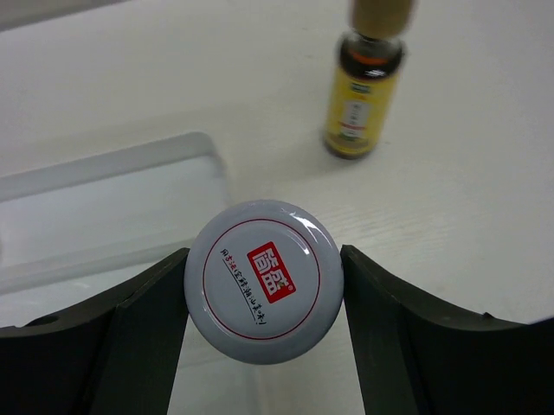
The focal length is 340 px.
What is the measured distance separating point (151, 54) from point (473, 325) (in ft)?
1.16

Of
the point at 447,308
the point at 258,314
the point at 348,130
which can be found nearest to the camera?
the point at 447,308

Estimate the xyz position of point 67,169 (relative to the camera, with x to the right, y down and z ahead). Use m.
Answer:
(-0.171, -0.034, 0.275)

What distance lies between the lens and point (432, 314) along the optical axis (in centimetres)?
7.4

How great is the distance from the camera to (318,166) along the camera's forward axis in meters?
0.28

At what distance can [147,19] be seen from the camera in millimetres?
341

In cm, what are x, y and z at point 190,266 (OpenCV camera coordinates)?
(-3.2, 2.1, 12.6)

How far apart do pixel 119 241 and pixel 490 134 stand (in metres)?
0.32

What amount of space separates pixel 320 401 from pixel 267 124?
21.9 centimetres

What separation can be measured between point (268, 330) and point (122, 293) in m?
0.05

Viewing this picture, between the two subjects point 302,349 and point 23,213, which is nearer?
point 302,349

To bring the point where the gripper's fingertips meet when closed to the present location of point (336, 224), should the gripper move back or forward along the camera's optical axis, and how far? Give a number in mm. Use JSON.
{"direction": "forward", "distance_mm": 117}

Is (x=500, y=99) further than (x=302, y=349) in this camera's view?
Yes

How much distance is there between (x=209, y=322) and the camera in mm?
123

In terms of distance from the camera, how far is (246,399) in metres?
0.24

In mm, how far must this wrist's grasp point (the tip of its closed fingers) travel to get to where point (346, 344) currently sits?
132

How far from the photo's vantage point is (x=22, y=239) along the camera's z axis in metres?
0.28

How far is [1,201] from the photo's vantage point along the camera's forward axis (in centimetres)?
29.2

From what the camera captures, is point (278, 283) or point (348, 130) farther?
point (348, 130)

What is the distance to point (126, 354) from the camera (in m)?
0.08

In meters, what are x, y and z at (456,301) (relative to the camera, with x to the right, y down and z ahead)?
(0.129, 0.066, 0.244)

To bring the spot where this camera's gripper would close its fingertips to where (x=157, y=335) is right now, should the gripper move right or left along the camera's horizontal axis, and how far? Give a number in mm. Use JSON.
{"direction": "left", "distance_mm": 32}

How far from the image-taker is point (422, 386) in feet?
0.21

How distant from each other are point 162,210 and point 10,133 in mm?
175

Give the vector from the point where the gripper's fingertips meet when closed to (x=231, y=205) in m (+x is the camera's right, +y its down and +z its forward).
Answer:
(-0.033, -0.023, 0.127)

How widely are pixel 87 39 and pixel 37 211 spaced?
0.597 ft

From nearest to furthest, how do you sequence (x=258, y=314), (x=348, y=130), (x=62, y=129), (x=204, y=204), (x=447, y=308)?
(x=447, y=308)
(x=258, y=314)
(x=348, y=130)
(x=204, y=204)
(x=62, y=129)
